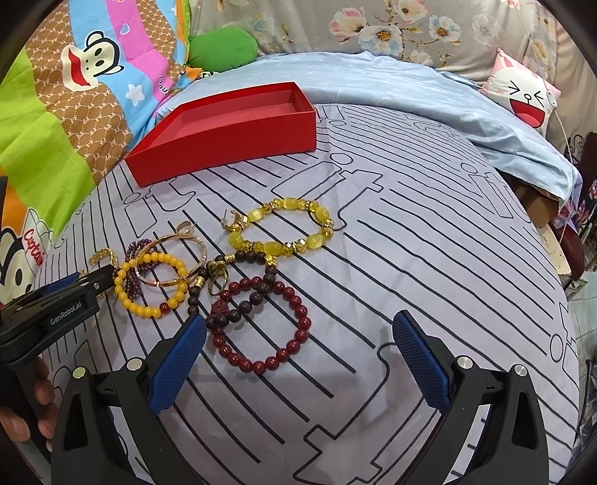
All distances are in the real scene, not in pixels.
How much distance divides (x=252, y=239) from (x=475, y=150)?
1.238 feet

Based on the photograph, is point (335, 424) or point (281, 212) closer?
point (335, 424)

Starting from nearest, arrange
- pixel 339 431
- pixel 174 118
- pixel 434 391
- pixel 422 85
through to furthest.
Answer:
pixel 434 391 < pixel 339 431 < pixel 174 118 < pixel 422 85

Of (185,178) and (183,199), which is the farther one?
(185,178)

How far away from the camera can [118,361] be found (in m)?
0.114

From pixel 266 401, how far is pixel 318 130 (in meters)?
0.317

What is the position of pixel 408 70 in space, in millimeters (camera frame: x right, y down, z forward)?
(444, -742, 651)

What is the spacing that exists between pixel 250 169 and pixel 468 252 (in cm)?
22.8

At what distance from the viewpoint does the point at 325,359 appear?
118 millimetres

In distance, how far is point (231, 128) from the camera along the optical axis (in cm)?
21.4

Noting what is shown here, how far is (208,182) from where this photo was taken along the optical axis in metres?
0.231

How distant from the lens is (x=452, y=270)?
144 millimetres

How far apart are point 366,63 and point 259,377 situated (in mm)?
1049

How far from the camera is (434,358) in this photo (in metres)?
0.069

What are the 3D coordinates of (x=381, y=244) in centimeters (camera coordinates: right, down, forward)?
(6.1, -0.5, 16.4)

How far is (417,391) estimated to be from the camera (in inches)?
3.89

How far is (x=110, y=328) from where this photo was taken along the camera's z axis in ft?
0.429

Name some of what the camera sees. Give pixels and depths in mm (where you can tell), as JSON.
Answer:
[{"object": "light blue blanket", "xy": [410, 97], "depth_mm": 355}, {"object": "dark red bead bracelet", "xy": [269, 328]}, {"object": "white face cushion", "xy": [522, 93]}]
